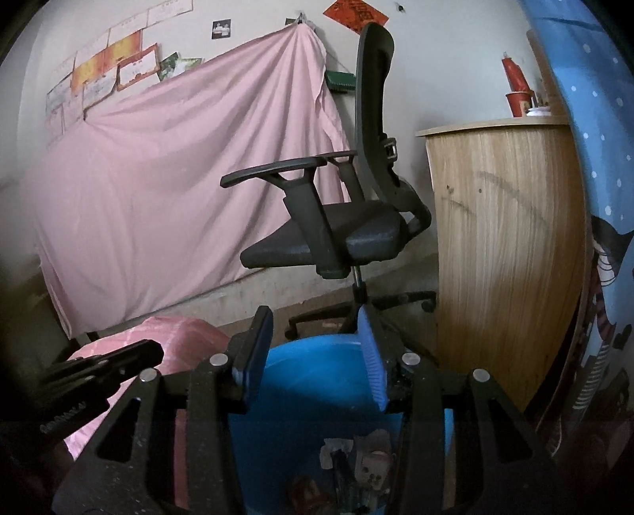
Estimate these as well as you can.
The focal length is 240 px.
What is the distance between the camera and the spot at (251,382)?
around 6.9 cm
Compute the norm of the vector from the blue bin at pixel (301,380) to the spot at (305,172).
around 35.0 cm
